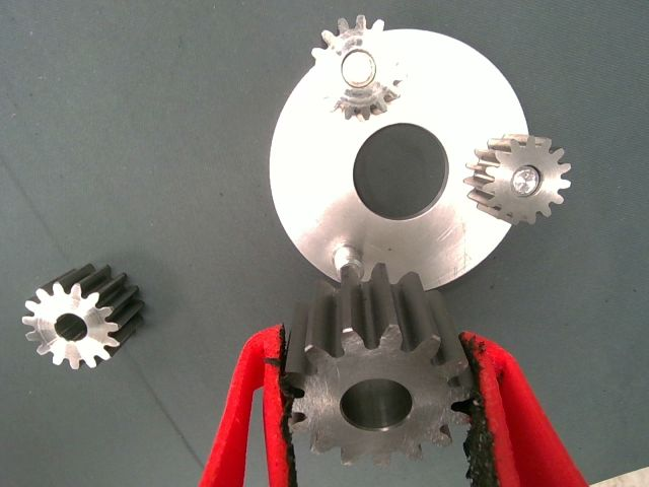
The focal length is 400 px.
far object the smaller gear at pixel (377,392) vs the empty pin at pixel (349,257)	the empty pin
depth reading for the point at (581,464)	28 cm
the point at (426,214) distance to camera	22 cm
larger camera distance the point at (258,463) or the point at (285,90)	the point at (258,463)
